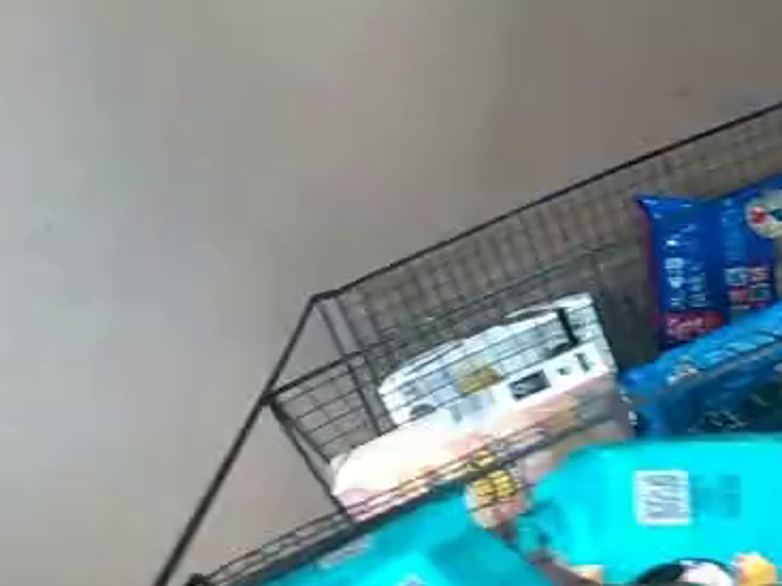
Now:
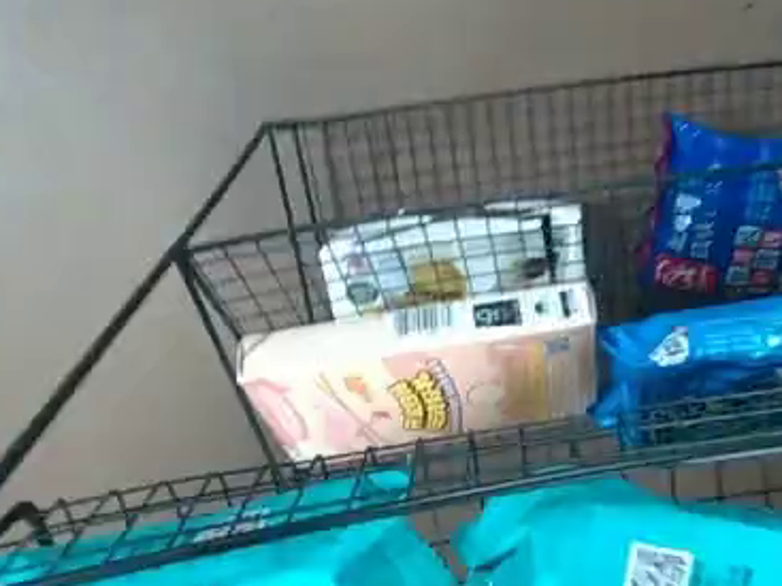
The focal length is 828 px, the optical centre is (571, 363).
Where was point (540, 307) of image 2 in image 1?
[563, 370]
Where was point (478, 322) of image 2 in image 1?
[516, 395]
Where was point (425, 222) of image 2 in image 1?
[460, 343]
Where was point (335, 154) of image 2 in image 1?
[374, 307]
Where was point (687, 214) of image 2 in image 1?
[678, 273]
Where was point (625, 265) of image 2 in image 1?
[642, 332]
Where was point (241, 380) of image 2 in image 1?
[336, 492]
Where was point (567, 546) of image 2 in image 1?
[587, 484]
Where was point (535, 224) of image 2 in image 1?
[551, 316]
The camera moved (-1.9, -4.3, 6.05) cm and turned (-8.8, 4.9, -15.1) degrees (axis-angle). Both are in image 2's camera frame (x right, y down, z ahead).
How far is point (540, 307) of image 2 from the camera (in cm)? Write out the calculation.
Same point in image 1: (563, 370)
Lens distortion: small
Corrected for the turn = (563, 370) rotated by (8.8, -4.9, 15.1) degrees = (507, 231)
Disparity in y = 231 − 307 = -76 px
Pixels from centre = 231 − 363 = -132 px
Depth = (focal length × move down − pixels from centre × move ahead) / disparity = (828 × (-4.3) − (-132) × 6.05) / (-76) = (-3560.4 − (-798.6)) / (-76) = -2761.8 / (-76) = 36.3 cm
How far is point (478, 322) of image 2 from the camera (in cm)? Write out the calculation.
Same point in image 1: (516, 395)
Lens distortion: small
Corrected for the turn = (516, 395) rotated by (8.8, -4.9, 15.1) degrees = (455, 243)
Disparity in y = 243 − 322 = -79 px
Pixels from centre = 243 − 363 = -120 px
Depth = (focal length × move down − pixels from centre × move ahead) / disparity = (828 × (-4.3) − (-120) × 6.05) / (-79) = (-3560.4 − (-726)) / (-79) = -2834.4 / (-79) = 35.9 cm
